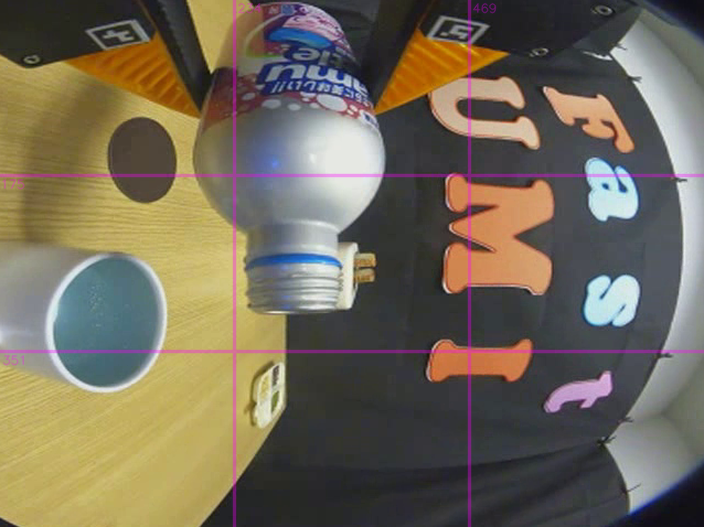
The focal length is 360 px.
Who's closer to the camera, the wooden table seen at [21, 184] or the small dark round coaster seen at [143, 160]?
the wooden table
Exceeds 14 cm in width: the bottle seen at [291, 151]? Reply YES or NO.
NO
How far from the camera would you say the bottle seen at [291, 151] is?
9.5 cm
